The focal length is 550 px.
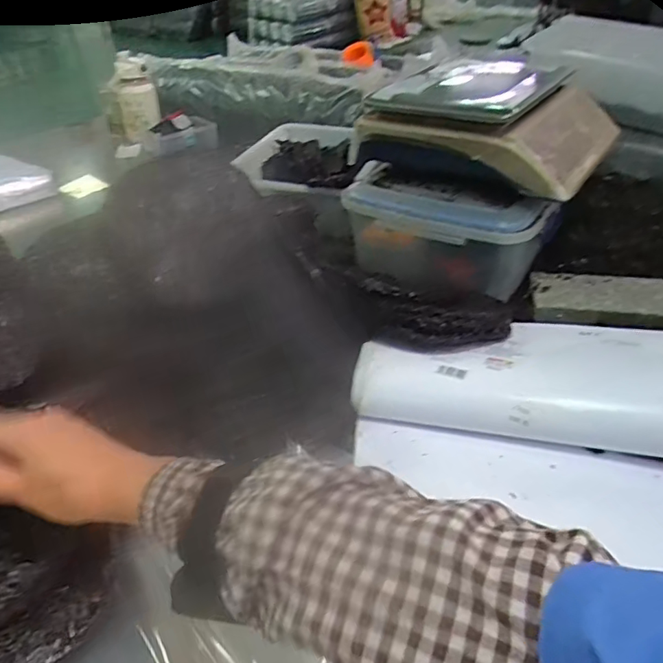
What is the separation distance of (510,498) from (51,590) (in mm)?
431

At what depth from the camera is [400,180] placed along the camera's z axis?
88.4 centimetres

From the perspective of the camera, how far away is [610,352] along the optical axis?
71.5 cm

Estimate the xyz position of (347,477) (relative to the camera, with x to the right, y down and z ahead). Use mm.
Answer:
(9, 83, 313)

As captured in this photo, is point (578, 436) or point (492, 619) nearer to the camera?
point (492, 619)

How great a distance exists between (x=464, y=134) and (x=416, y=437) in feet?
1.468

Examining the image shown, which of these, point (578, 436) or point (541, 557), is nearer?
point (541, 557)

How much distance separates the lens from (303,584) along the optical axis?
271 mm

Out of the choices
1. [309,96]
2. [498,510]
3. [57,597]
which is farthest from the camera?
[309,96]

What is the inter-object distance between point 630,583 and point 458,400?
0.409 metres

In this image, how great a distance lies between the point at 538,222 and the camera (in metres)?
0.774

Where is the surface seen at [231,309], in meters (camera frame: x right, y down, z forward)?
(-0.119, -0.026, 0.657)

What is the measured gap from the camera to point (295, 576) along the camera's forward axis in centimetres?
27.3

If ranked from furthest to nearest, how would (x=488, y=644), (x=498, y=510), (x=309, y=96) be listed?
1. (x=309, y=96)
2. (x=498, y=510)
3. (x=488, y=644)

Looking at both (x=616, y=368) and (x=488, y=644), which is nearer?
(x=488, y=644)

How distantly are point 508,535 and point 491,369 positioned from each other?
0.395 metres

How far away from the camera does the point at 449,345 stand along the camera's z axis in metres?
0.663

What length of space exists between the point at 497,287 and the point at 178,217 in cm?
46.3

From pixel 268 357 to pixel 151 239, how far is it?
20.8 centimetres

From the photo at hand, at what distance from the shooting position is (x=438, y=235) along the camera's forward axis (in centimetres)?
80.3

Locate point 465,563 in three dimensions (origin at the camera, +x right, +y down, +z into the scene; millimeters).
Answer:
(60, 104, 248)

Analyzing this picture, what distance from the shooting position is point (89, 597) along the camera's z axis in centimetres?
43.7

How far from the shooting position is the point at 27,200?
1.229 meters
